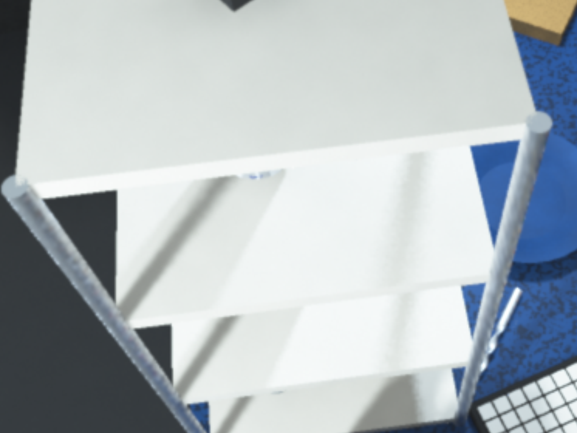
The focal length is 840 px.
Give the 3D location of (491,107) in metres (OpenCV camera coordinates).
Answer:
(0.110, -0.060, 0.450)

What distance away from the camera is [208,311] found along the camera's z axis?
0.62 m

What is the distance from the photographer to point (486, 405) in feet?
3.05

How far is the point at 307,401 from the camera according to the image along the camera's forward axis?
3.140 feet

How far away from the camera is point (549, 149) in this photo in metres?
1.09

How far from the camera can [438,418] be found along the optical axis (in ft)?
3.05

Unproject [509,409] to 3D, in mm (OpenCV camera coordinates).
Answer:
(247, 216, 924)

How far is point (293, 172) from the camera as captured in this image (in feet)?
2.18

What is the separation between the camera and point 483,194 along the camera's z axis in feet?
3.54

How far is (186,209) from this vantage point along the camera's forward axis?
0.66m

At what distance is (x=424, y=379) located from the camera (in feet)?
3.13
